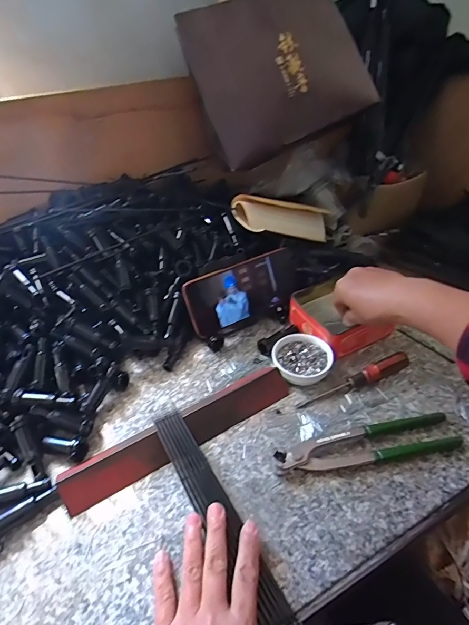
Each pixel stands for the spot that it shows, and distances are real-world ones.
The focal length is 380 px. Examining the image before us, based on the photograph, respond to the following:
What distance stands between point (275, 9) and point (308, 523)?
66.8 centimetres

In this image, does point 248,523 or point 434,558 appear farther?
point 434,558

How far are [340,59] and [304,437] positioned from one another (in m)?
0.581

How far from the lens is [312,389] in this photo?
0.471 m

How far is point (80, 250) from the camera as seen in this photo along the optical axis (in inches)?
22.02

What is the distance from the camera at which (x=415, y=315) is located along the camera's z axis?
1.269ft

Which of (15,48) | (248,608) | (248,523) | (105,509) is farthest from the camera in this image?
(15,48)

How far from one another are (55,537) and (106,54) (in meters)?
0.690

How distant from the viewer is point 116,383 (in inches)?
18.24

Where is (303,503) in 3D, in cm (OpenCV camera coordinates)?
(6.6, 18.3, 36.6)

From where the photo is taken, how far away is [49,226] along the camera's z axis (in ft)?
1.850

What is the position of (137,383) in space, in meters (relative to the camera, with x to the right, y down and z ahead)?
(-0.124, 0.091, 0.486)

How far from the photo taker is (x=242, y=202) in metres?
0.607

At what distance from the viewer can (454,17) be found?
98.9 centimetres

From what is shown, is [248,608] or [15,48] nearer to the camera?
[248,608]

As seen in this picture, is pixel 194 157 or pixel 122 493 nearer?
pixel 122 493

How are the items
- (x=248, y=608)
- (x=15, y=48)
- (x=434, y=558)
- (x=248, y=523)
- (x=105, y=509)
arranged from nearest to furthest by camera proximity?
(x=248, y=608), (x=248, y=523), (x=105, y=509), (x=15, y=48), (x=434, y=558)

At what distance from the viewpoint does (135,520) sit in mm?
358

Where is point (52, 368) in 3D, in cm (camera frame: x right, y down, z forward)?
(-22.1, 6.8, 46.3)

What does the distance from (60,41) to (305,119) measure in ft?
1.312

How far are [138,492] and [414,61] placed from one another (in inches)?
35.72

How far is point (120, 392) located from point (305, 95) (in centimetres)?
52.1

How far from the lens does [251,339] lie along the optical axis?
0.542m
